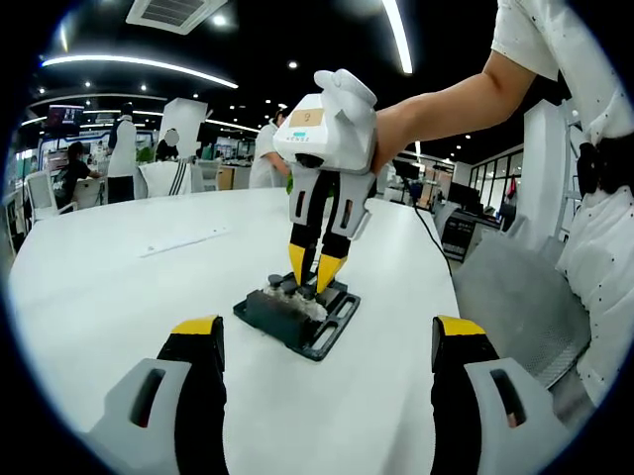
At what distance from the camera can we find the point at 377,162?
7.40 inches

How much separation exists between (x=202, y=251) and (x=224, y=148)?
5.51 m

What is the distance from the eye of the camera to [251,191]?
1266 mm

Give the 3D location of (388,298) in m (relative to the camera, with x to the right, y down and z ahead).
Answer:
(0.120, 0.126, 0.359)

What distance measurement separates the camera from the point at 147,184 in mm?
718

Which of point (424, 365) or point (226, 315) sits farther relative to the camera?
point (226, 315)

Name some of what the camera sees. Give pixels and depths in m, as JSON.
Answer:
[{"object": "vise", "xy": [268, 310], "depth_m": 0.220}]

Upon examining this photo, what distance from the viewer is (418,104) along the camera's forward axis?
18.0cm

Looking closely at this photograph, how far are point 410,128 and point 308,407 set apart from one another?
29.6 centimetres

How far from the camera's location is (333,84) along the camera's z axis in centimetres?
11.6

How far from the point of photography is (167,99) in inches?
114.29

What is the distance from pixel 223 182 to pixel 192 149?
1.24 m

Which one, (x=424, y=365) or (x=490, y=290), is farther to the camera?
(x=490, y=290)

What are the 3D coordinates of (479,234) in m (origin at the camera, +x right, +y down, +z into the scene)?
(2.035, 0.052, 2.183)

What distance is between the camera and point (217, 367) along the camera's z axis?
6.7cm

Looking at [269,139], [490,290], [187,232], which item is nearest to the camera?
[490,290]

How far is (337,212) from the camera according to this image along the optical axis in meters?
0.19

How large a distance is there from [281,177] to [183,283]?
1417mm
